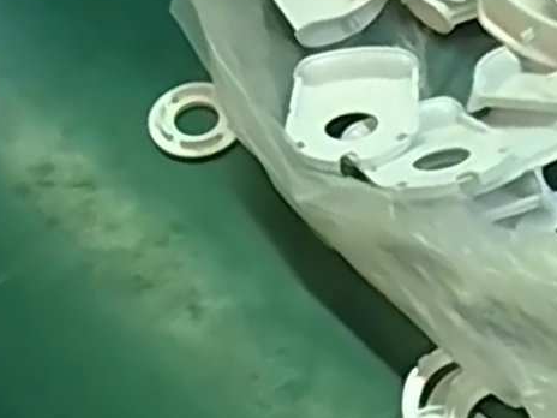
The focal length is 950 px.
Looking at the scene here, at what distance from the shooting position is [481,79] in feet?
1.36

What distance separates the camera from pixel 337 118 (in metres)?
0.42

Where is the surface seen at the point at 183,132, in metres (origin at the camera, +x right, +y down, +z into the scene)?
(-0.045, -0.036, 0.448)

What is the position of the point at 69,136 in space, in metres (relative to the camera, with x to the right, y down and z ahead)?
(-0.099, -0.035, 0.449)

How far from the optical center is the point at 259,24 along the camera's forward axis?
477 mm

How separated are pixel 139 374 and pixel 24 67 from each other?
0.607 ft

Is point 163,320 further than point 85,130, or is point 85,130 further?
point 85,130

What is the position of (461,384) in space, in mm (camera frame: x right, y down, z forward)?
(68, 65, 359)

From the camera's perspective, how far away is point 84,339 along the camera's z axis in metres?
0.39

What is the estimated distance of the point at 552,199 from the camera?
386 mm

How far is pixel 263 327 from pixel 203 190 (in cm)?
7.4

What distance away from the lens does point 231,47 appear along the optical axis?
0.44m

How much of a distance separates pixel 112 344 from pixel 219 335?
4.3 centimetres

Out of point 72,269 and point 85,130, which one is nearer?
point 72,269

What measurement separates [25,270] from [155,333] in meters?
0.07

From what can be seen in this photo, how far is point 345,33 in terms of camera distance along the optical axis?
1.548 feet

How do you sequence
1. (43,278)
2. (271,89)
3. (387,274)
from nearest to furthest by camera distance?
(387,274) → (43,278) → (271,89)

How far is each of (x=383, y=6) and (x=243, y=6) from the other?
0.241ft

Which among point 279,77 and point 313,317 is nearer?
point 313,317

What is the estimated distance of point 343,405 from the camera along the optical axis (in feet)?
1.20

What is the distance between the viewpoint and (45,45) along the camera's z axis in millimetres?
488

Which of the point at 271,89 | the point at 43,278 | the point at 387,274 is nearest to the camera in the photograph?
the point at 387,274
